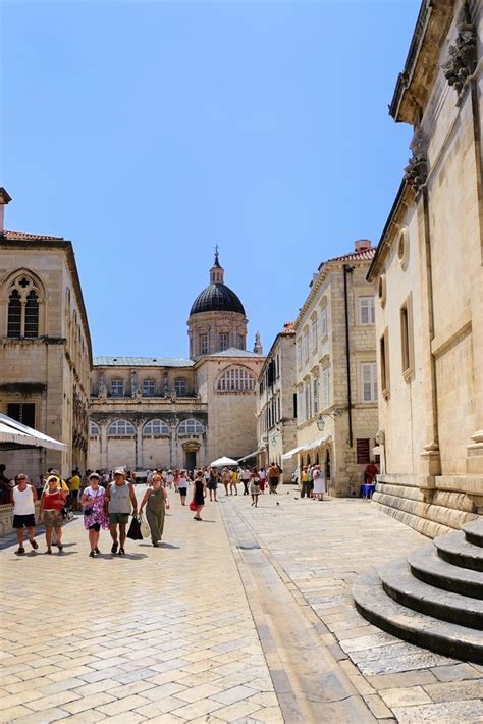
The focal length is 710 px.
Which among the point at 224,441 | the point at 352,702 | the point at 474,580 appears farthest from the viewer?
the point at 224,441

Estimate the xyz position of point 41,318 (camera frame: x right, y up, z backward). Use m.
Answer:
(-7.91, 1.71, -28.05)

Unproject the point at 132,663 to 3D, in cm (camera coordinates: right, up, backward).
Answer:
(-82, -229, -539)

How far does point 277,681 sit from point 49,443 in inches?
667

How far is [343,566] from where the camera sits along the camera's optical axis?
10031mm

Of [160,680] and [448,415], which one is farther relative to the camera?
[448,415]

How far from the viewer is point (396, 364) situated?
63.1 ft

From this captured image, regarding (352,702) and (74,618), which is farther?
(74,618)

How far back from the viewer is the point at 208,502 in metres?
33.4

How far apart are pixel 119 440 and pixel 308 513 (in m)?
56.4

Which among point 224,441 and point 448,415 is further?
point 224,441

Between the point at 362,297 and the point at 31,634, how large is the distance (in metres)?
27.2

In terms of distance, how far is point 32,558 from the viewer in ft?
40.7

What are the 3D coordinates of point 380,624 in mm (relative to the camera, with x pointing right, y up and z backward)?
(1229, -2318, -6270)

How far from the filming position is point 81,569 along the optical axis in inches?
424

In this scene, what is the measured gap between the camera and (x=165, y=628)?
257 inches

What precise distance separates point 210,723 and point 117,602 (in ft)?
12.9

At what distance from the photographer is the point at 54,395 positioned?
1084 inches

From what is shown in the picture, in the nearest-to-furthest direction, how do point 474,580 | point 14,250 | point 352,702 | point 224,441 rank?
point 352,702, point 474,580, point 14,250, point 224,441

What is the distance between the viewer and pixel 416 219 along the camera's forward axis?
15.8 metres

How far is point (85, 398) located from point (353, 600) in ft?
141

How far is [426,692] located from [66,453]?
28063mm

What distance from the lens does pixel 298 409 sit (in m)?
45.2
